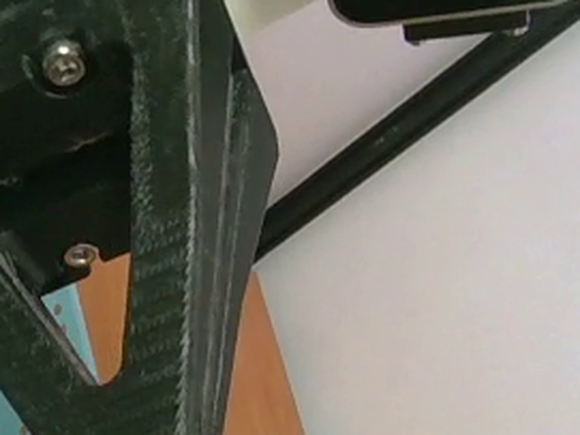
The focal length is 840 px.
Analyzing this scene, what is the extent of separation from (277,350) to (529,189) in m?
0.280

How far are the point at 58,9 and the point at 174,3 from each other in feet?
0.058

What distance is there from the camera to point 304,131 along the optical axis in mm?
872

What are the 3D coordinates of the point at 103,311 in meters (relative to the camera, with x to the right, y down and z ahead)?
(-0.148, 0.075, 0.654)

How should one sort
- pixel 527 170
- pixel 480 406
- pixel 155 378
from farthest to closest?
pixel 527 170, pixel 480 406, pixel 155 378

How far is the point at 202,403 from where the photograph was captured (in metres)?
0.103

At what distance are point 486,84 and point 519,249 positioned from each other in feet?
0.577

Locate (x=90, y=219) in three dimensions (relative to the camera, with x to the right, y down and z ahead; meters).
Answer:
(-0.035, 0.000, 0.145)

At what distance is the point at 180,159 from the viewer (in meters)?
0.112

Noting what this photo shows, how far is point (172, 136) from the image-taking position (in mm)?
113

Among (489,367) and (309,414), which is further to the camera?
(309,414)

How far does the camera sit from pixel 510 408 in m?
0.711

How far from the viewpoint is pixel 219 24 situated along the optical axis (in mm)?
127

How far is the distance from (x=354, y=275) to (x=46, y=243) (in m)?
0.727

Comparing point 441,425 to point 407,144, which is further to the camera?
point 407,144

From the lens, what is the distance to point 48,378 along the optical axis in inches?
4.08

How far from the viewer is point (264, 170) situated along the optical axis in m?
0.151

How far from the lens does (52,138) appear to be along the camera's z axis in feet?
0.420

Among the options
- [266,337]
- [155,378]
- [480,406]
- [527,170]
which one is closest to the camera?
[155,378]

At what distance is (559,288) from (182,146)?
65.9 cm

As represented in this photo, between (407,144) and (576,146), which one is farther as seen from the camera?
(407,144)

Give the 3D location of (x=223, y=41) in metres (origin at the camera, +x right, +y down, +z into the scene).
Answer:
(-0.010, -0.027, 0.129)

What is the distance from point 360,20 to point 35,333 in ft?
0.268
